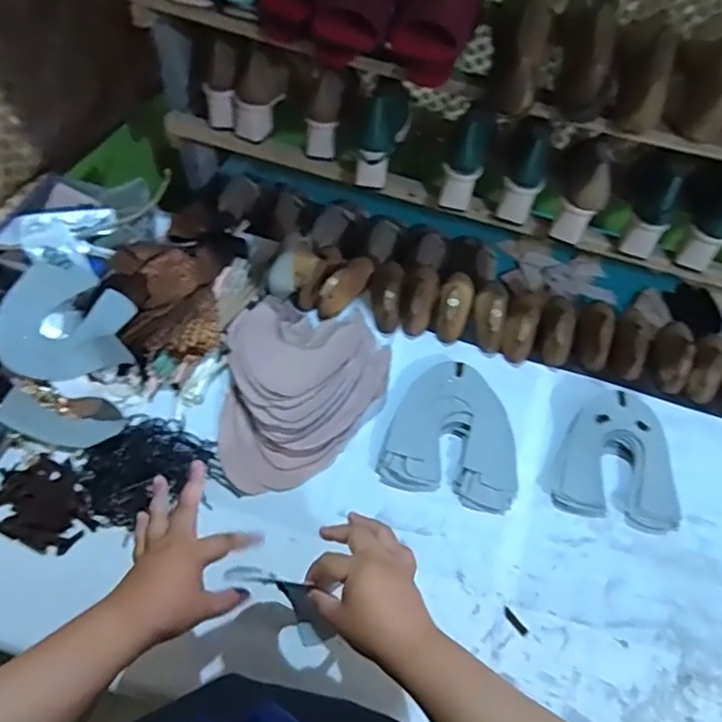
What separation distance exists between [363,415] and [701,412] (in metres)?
0.50

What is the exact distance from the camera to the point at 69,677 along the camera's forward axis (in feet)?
1.47

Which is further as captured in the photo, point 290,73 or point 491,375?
point 290,73

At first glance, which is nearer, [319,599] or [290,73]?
[319,599]

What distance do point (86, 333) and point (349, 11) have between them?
54.4 cm

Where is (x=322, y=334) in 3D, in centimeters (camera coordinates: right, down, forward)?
(-5.7, -3.8, 88.0)

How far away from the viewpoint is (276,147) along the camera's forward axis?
100.1 centimetres

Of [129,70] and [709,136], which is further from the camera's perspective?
[129,70]

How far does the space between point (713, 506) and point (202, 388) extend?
717 mm

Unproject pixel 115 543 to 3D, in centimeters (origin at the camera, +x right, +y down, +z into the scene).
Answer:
(-30.4, 22.6, 72.8)

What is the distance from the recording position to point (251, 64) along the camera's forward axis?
2.998ft

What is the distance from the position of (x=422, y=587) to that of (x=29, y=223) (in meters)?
0.79

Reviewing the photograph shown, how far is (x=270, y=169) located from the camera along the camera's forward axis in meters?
1.30

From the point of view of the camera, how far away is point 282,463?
0.78 metres

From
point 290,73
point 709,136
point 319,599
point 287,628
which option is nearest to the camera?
point 319,599

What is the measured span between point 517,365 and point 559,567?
30.5cm

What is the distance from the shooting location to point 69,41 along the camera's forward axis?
102.7 centimetres

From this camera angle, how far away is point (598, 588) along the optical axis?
721mm

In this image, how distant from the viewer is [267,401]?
2.606 ft

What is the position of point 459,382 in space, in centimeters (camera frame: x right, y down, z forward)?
(14.1, 3.1, 85.1)

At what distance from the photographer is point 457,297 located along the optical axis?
90.8cm

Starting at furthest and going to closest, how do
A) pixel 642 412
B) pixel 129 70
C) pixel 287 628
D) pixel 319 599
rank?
pixel 129 70, pixel 642 412, pixel 287 628, pixel 319 599

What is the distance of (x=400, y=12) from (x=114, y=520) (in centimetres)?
72.5
